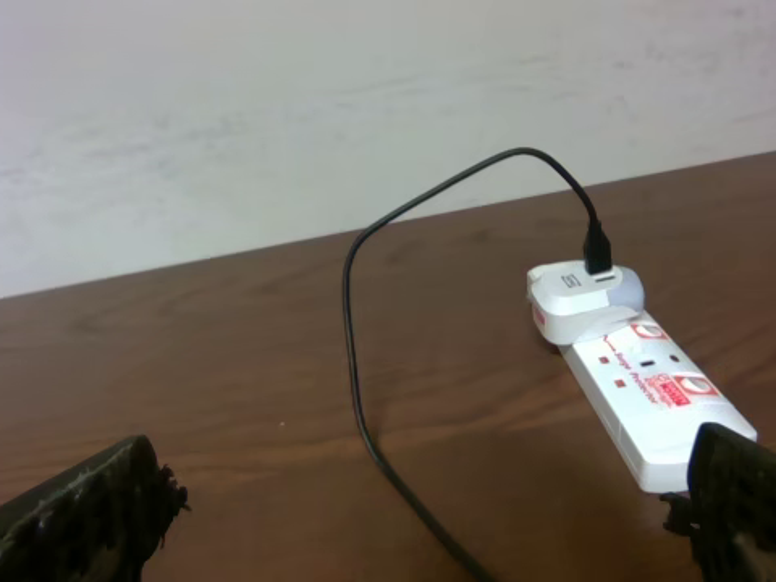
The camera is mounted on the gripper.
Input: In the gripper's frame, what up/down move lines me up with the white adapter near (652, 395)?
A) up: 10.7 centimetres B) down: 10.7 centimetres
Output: B) down: 10.7 centimetres
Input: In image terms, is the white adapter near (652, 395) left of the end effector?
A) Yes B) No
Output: B) No
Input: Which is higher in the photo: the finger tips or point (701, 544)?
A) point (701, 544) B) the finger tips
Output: B) the finger tips
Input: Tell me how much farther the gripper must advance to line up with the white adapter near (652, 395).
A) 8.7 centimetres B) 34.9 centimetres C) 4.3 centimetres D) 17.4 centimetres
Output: D) 17.4 centimetres
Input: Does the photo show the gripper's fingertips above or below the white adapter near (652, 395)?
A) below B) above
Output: A) below
